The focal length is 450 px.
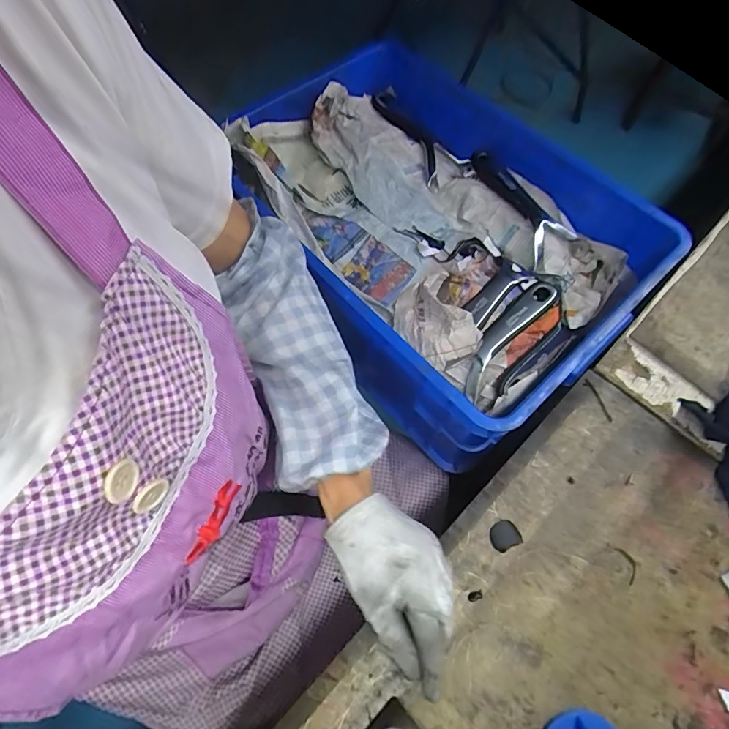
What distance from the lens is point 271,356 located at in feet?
1.178

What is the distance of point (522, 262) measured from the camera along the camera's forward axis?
57.6 centimetres

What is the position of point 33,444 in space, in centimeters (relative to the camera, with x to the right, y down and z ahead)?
(-14.7, 3.6, 20.2)

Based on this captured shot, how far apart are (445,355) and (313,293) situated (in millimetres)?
160

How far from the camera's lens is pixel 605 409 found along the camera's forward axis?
44.8cm

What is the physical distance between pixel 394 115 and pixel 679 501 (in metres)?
0.591

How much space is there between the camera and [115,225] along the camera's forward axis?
0.709 feet

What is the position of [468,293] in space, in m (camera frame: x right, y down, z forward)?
(0.123, -0.084, 0.540)

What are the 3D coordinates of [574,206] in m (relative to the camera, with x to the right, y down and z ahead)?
(0.268, -0.202, 0.580)

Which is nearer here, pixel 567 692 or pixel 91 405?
pixel 91 405

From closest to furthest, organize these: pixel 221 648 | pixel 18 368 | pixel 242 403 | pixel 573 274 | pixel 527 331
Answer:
pixel 18 368 → pixel 242 403 → pixel 221 648 → pixel 527 331 → pixel 573 274

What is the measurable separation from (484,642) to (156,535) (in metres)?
0.267

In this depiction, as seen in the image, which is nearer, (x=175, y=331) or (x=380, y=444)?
(x=175, y=331)

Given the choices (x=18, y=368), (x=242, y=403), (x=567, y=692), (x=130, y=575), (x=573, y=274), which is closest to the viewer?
(x=18, y=368)

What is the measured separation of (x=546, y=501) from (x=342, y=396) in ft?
0.693

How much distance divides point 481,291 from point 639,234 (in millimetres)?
213

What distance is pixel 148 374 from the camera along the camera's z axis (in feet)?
0.737

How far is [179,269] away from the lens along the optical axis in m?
0.250

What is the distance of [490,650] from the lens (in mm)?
355

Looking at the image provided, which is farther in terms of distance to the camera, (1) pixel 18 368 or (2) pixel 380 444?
(2) pixel 380 444

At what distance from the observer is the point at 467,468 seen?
1.930ft

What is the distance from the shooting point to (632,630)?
1.197ft

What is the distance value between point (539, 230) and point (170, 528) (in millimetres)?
547
